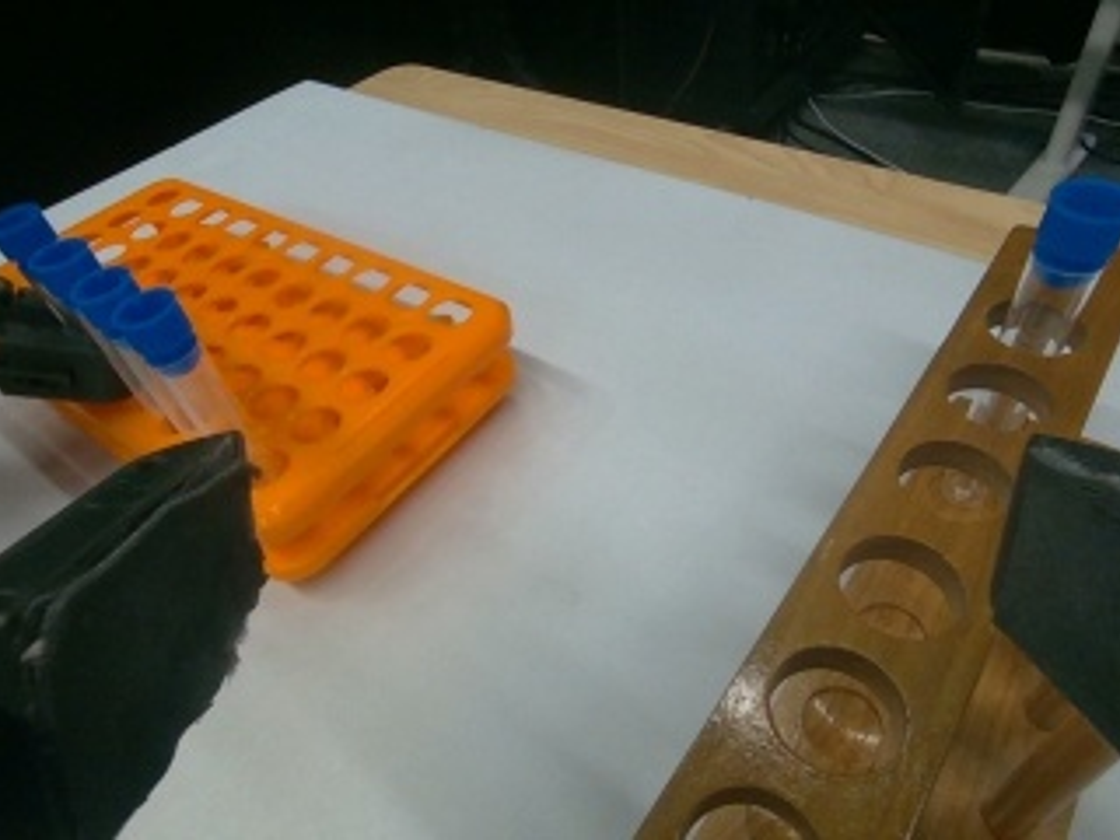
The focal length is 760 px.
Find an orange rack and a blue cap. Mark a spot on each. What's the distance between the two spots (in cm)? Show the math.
Orange rack: pixel (358, 348), depth ≈ 27.9 cm
Blue cap: pixel (1093, 204), depth ≈ 15.7 cm
Offset in the image plane ≈ 18.4 cm
Depth offset = 27.9 - 15.7 = 12.2 cm
Straight-line distance = sqrt(offset in the image plane^2 + depth offset^2) = sqrt(18.4^2 + 12.2^2) = 22.1 cm
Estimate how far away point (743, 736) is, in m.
0.13
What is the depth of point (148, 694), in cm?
6.6
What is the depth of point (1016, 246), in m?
0.21
